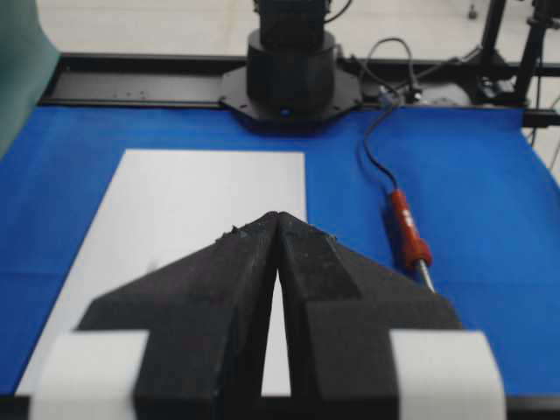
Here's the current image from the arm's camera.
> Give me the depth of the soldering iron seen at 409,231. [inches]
21 in
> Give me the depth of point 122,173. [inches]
25 in
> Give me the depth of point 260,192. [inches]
24 in
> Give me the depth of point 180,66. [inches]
34 in
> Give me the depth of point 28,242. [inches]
21 in
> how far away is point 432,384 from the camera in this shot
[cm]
6 cm
